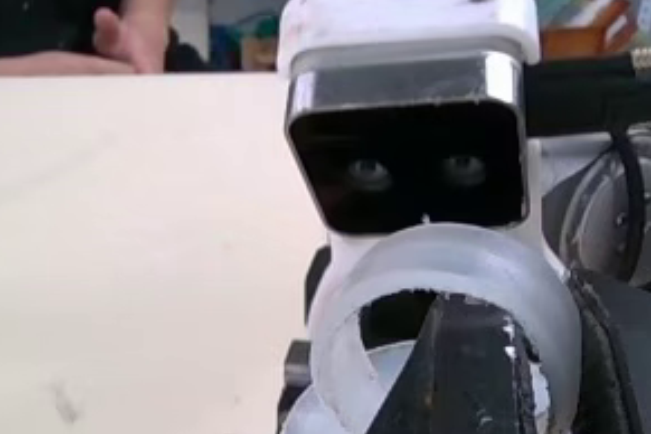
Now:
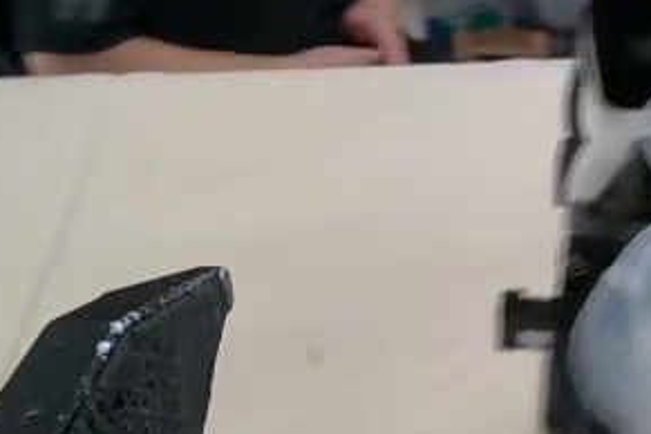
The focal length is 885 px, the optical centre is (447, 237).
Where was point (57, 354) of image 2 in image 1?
on the gripper
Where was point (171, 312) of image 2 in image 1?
on the gripper
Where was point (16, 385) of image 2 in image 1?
on the gripper
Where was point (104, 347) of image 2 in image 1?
on the gripper
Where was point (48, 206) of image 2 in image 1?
out of view
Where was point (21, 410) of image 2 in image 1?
on the gripper
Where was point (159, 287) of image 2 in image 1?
on the gripper
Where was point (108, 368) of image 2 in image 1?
on the gripper
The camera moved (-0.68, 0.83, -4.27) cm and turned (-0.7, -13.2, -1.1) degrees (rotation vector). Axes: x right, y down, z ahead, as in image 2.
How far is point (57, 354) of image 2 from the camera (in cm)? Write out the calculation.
In image 1: it moves with the camera, so can't triangulate
Depth ≈ 7.2 cm
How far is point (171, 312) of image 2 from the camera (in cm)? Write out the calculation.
In image 1: it moves with the camera, so can't triangulate
Depth ≈ 8.3 cm
